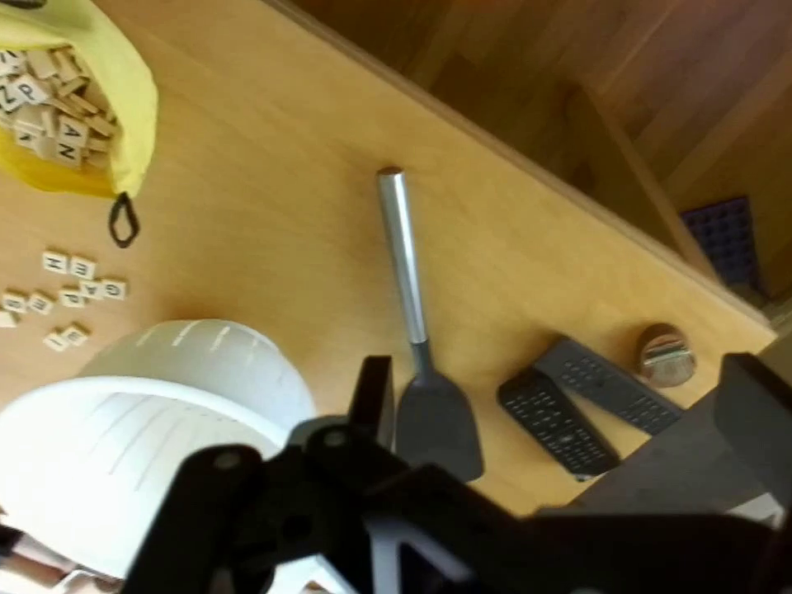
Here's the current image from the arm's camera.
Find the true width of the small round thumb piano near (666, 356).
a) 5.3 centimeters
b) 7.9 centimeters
a
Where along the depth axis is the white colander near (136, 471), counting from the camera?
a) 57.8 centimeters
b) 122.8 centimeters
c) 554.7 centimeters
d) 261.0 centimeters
a
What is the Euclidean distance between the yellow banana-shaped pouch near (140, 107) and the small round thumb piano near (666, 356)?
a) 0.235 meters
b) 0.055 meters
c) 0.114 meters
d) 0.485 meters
d
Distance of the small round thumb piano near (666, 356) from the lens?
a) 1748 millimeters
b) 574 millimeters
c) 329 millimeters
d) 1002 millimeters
b
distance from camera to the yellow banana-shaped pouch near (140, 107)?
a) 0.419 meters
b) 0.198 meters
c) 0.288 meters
a
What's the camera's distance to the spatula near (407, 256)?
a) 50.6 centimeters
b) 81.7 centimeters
a
